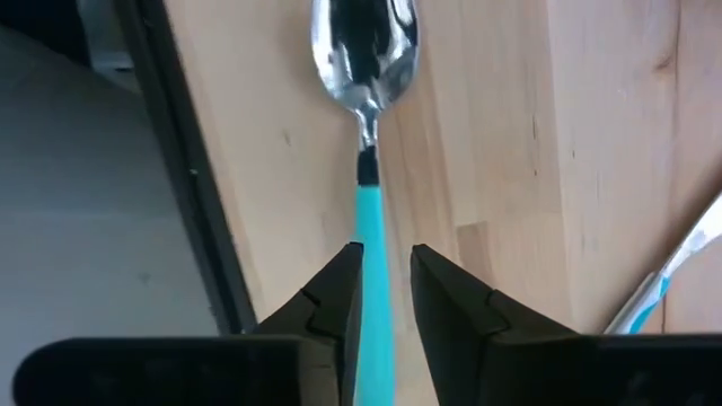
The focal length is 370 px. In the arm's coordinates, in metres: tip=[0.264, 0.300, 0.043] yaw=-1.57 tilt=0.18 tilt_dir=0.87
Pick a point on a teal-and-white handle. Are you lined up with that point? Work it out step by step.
Teal-and-white handle: at (375, 235)
Going straight down, the gripper lands at: (398, 212)
Offset right in the picture ≈ -0.009 m
Offset up in the picture ≈ -0.007 m
Picture right, in the arm's axes = (cos(yaw), sin(yaw)) = (cos(-1.57), sin(-1.57)) = (0.001, -1.000)
Picture up, in the arm's axes = (-sin(yaw), cos(yaw)) = (1.000, 0.001)
Move = offset right × picture right + offset up × picture up = -0.009 × (0.001, -1.000) + (-0.007) × (1.000, 0.001) = (-0.007, 0.009) m
New position = tip + move = (0.264, 0.300) + (-0.007, 0.009) = (0.257, 0.309) m
Length of the move = √((-0.007)² + 0.009²) = 0.011 m
Lined up (within 0.02 m)? 0.011 < 0.02, so yes
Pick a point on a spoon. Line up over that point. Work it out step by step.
Spoon: at (364, 29)
Going straight down, the gripper lands at: (398, 212)
Offset right in the picture ≈ -0.014 m
Offset up in the picture ≈ 0.074 m
Picture right, in the arm's axes = (cos(yaw), sin(yaw)) = (cos(-1.57), sin(-1.57)) = (0.001, -1.000)
Picture up, in the arm's axes = (-sin(yaw), cos(yaw)) = (1.000, 0.001)
Move = offset right × picture right + offset up × picture up = -0.014 × (0.001, -1.000) + 0.074 × (1.000, 0.001) = (0.074, 0.014) m
New position = tip + move = (0.264, 0.300) + (0.074, 0.014) = (0.338, 0.314) m
Length of the move = √(0.074² + 0.014²) = 0.075 m
Already lined up (within 0.02 m)? 0.075 ≥ 0.02, so no
